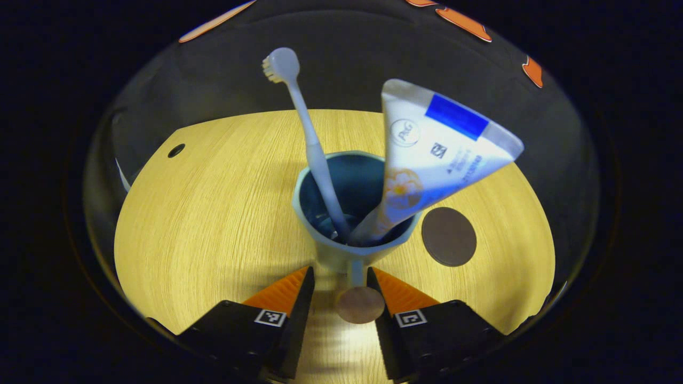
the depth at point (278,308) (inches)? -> 3.0 in
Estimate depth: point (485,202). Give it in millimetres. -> 262 mm
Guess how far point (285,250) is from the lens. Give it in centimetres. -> 19.6 cm
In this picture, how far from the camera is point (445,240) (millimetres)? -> 210 mm
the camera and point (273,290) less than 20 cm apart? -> yes
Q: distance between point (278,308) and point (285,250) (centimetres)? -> 12.4 cm
